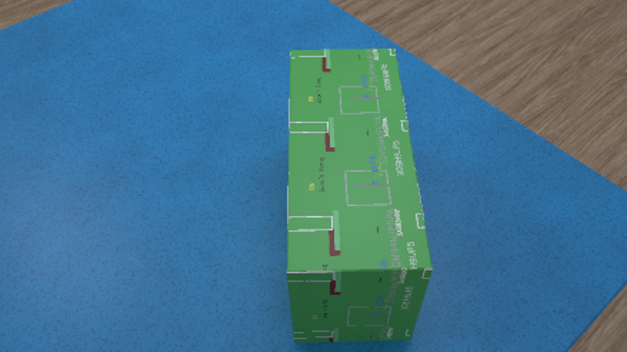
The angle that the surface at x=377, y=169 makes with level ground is 0 degrees.
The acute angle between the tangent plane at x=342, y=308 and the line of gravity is 0 degrees.
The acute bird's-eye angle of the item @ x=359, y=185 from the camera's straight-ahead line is 0 degrees.
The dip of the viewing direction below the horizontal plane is 50 degrees.
